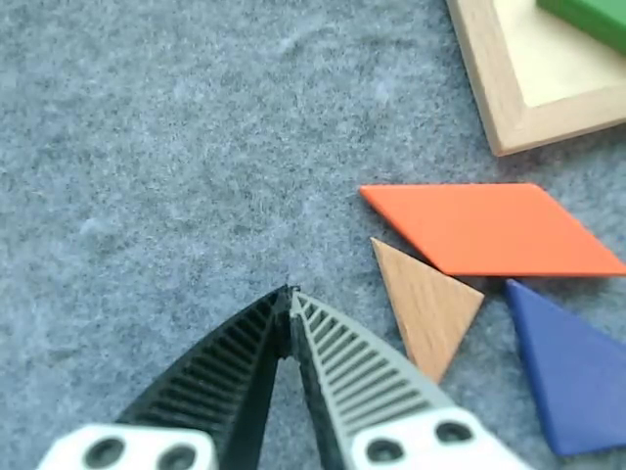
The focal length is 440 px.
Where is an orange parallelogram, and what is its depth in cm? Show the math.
Location: (472, 229)
Opposite edges: (492, 184), (492, 275)
Size in pixels = 275 - 184 = 91 px
Actual size ≈ 2.5 cm
Depth = focal length × actual size / size in pixels = 440 × 2.5 / 91 = 12.1 cm
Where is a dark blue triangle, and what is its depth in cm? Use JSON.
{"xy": [574, 364], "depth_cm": 11.4}
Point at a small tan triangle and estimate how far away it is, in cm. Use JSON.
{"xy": [435, 307], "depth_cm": 12.0}
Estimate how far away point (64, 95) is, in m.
0.15
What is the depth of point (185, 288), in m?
0.14
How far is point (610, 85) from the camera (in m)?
0.12
